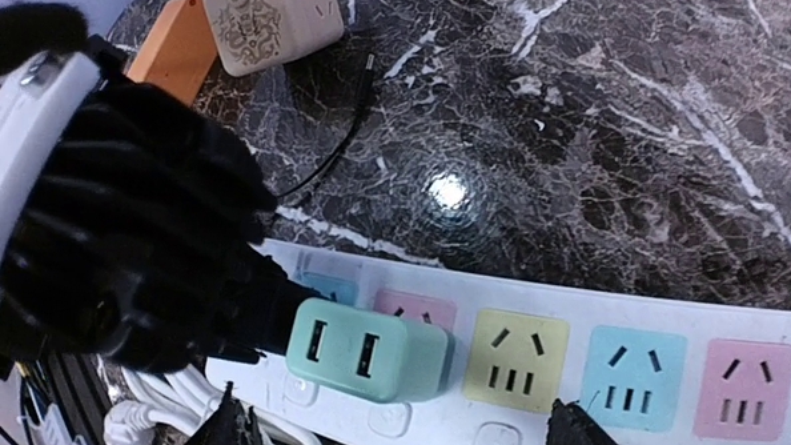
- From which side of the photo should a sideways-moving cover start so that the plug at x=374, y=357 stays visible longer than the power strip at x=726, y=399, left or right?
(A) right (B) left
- A
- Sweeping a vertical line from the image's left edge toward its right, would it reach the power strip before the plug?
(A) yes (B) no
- B
